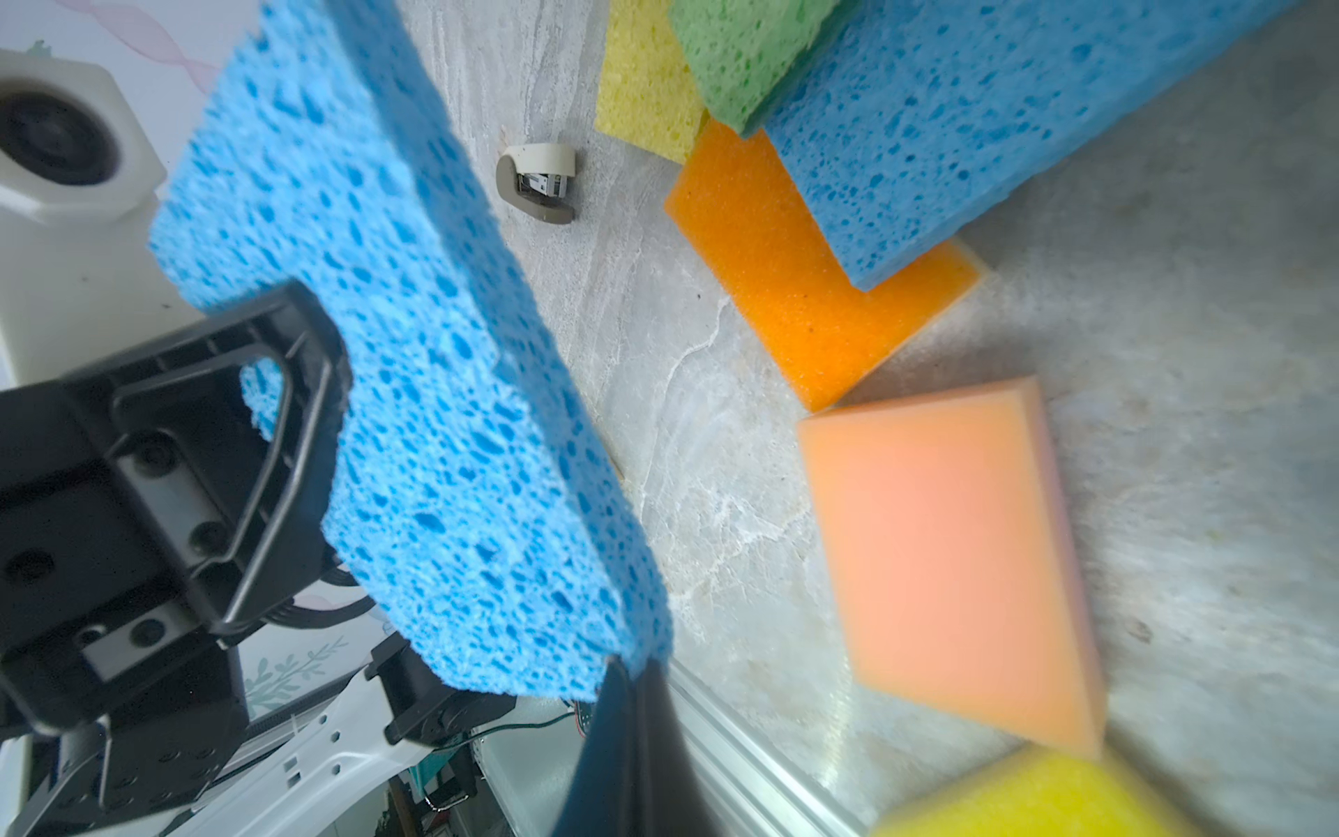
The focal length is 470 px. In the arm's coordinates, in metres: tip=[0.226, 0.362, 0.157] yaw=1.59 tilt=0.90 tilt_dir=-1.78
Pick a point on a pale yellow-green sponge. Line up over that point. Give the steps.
Pale yellow-green sponge: at (643, 78)
Where the gripper would land: (878, 510)
Gap right in the image ≈ -0.133 m
Gap up in the image ≈ 0.157 m
Image right, in the arm's axes = (cos(yaw), sin(yaw)) = (cos(1.59), sin(1.59)) = (-0.019, 1.000)
Image up, in the arm's axes = (-sin(yaw), cos(yaw)) = (-1.000, -0.019)
Move = gap right × image right + gap up × image up = -0.133 × (-0.019, 1.000) + 0.157 × (-1.000, -0.019) = (-0.154, -0.136) m
Goal = tip + move = (0.226, 0.362) + (-0.154, -0.136) = (0.072, 0.226) m
Length of the move = √((-0.154)² + (-0.136)²) = 0.205 m
Already lined up (within 0.02 m)? 0.205 ≥ 0.02, so no
